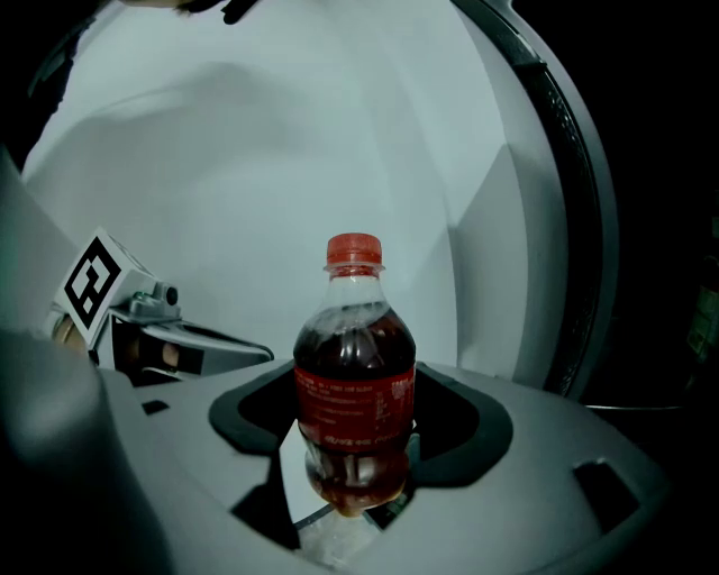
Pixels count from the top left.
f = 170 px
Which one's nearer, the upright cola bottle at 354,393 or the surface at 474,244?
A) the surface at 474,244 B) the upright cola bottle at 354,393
B) the upright cola bottle at 354,393
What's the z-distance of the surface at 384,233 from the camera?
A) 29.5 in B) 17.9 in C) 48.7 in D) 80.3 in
B) 17.9 in
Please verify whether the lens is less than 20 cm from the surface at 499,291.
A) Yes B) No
B) No
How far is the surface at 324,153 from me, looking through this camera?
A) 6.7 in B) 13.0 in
B) 13.0 in
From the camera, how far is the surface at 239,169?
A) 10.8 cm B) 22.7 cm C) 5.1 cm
B) 22.7 cm
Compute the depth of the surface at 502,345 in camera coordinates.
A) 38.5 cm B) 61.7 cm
A) 38.5 cm
